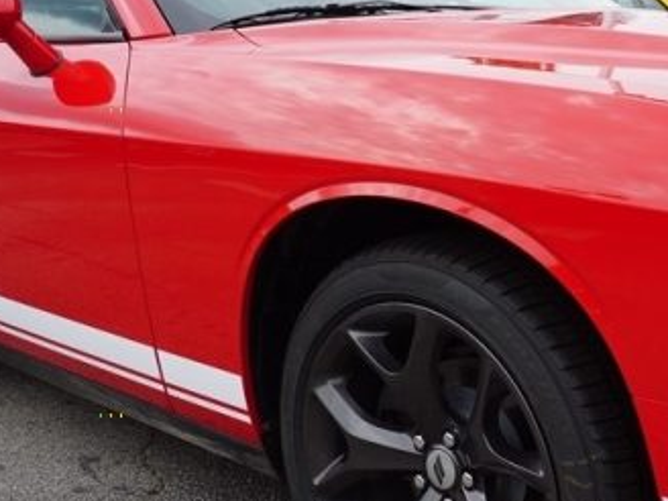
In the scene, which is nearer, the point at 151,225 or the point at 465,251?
the point at 465,251

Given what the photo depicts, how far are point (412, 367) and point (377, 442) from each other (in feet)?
0.58

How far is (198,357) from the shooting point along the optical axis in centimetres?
218

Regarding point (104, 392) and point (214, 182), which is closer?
point (214, 182)

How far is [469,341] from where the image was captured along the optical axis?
1.66 metres

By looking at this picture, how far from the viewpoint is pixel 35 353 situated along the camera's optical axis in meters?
2.74

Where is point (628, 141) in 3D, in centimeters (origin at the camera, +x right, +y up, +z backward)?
(39, 15, -145)

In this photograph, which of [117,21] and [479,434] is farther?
[117,21]

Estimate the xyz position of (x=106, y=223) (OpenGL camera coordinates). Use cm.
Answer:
(-44, 5, -228)

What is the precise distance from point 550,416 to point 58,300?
134cm

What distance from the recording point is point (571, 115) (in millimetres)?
1542

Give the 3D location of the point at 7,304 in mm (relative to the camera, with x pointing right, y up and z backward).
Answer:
(-756, -131, -2745)

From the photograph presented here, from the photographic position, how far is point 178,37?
2224 mm

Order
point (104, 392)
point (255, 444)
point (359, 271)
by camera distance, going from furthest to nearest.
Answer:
point (104, 392) > point (255, 444) > point (359, 271)

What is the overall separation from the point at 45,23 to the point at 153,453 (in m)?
1.12

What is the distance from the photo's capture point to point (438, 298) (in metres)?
1.68

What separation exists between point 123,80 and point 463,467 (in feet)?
3.34

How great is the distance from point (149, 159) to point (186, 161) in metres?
0.11

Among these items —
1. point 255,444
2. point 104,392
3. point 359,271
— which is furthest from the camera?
point 104,392

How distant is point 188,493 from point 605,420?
1.45 m

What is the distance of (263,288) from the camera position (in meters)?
2.04

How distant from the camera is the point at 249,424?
7.01 feet

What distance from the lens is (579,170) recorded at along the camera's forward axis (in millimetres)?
1481
